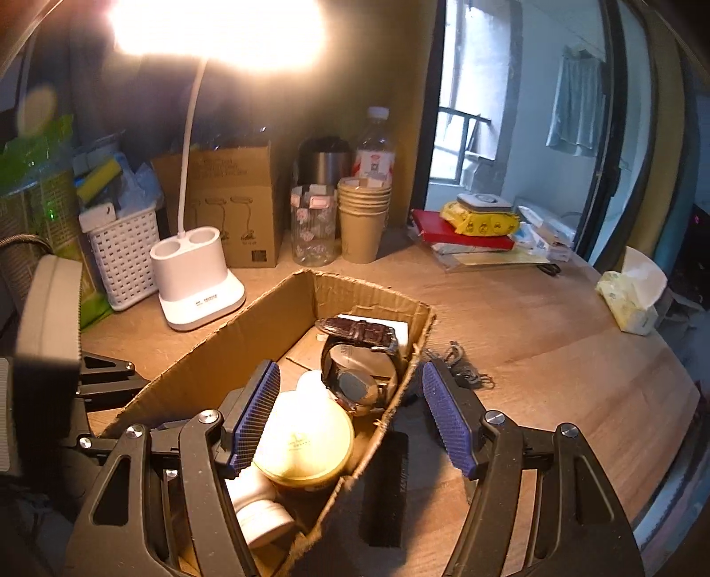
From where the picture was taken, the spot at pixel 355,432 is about 186 mm away.
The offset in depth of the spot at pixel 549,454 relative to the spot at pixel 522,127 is -1577 mm.
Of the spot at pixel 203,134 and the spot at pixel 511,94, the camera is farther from the spot at pixel 511,94.
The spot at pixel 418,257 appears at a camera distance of 421 mm.
